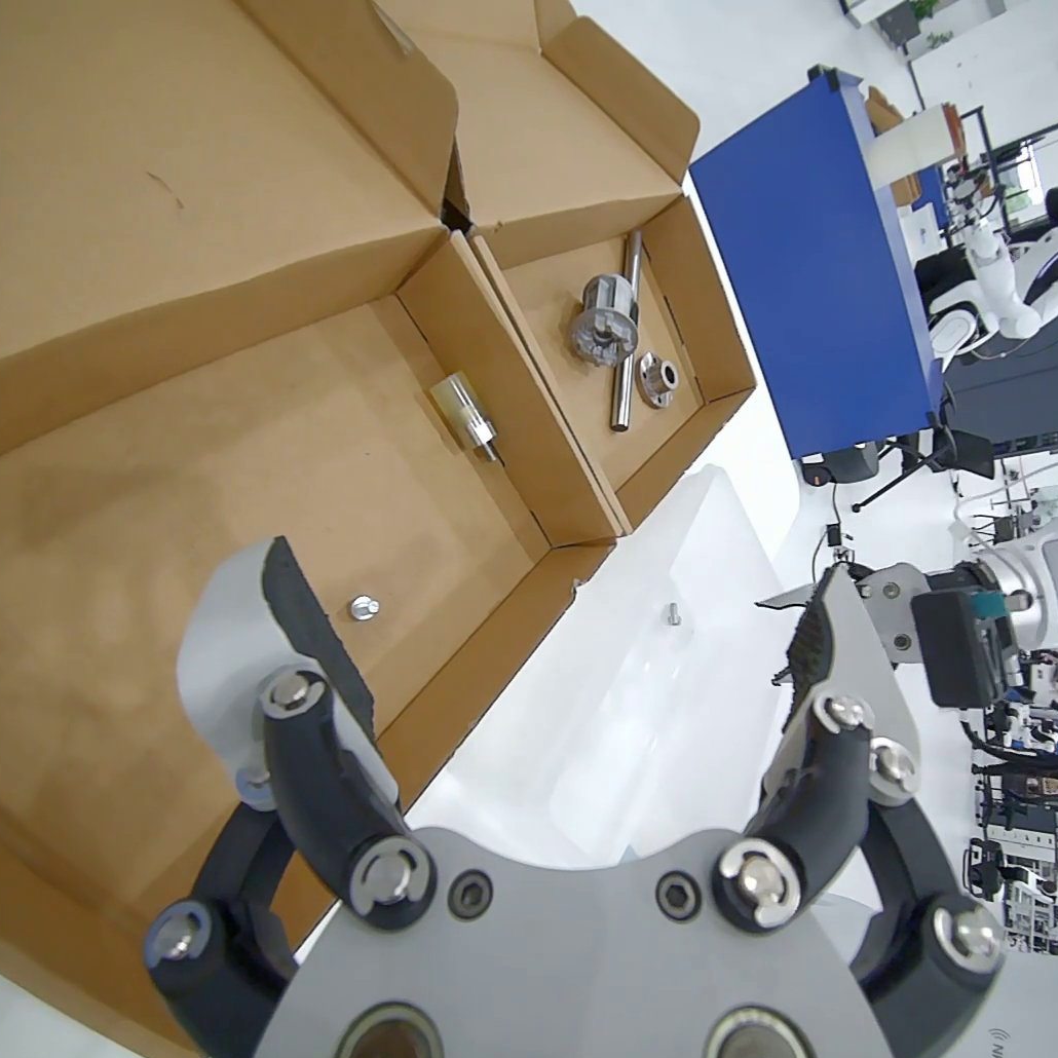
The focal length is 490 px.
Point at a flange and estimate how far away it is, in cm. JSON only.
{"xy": [660, 376], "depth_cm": 49.0}
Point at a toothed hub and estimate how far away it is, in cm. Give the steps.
Position in the image: (600, 323)
Edge pixels: (603, 274), (603, 366)
Size in the image = 366 - 274 = 92 px
True size ≈ 7.6 cm
Depth = focal length × true size / size in the image = 490 × 7.6 / 92 = 40.5 cm
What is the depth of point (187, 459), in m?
0.22
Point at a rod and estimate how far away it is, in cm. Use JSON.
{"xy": [622, 399], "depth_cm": 44.8}
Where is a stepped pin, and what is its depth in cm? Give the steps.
Position in the image: (464, 409)
Edge pixels: (443, 379), (492, 461)
Size in the image = √((492 - 443)² + (461 - 379)²) = 96 px
True size ≈ 6.0 cm
Depth = focal length × true size / size in the image = 490 × 6.0 / 96 = 30.6 cm
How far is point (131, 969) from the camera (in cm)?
16.3
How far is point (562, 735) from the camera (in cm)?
36.7
